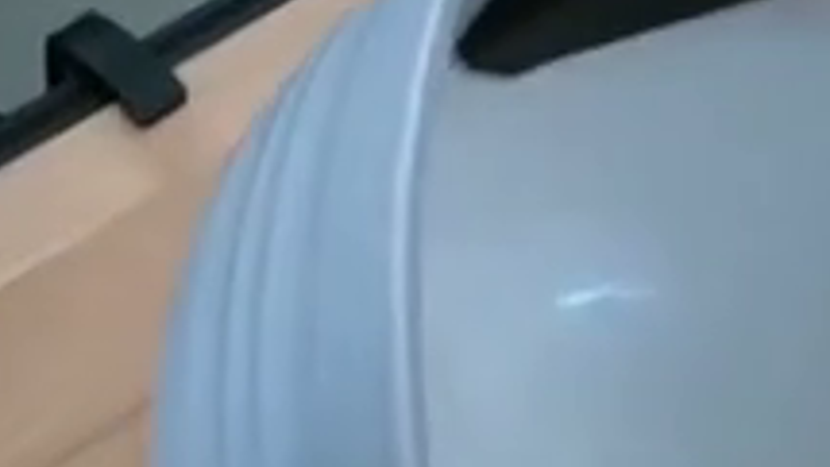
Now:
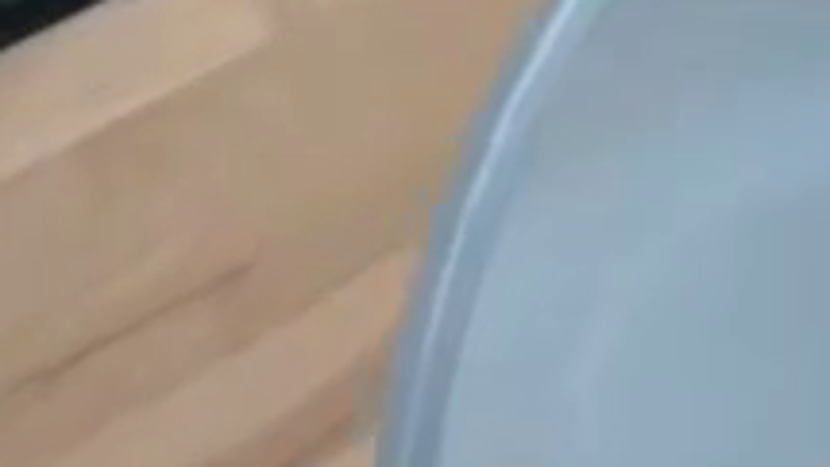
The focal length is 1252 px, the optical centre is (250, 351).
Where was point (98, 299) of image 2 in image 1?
[6, 451]
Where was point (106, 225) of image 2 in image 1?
[9, 380]
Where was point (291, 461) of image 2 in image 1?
out of view
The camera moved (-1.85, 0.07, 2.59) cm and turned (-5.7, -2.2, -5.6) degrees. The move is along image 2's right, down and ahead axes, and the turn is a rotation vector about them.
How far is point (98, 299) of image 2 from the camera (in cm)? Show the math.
Same point in image 1: (6, 451)
Lens distortion: small
Without the rotation = (6, 451) rotated by (5.7, 2.2, 5.6) degrees = (54, 304)
Shift in x = 54 - 98 = -44 px
Pixels from centre = 54 - 250 = -196 px
Depth = (focal length * move right - pixels from centre * move ahead) / shift = (1252 * (-1.85) - (-196) * 2.59) / (-44) = (-2316.2 - (-507.64)) / (-44) = -1808.56 / (-44) = 41.1 cm
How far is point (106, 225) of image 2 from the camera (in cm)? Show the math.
Same point in image 1: (9, 380)
Lens distortion: small
Without the rotation = (9, 380) rotated by (5.7, 2.2, 5.6) degrees = (62, 234)
Shift in x = 62 - 106 = -44 px
Pixels from centre = 62 - 250 = -188 px
Depth = (focal length * move right - pixels from centre * move ahead) / shift = (1252 * (-1.85) - (-188) * 2.59) / (-44) = (-2316.2 - (-486.92)) / (-44) = -1829.28 / (-44) = 41.6 cm
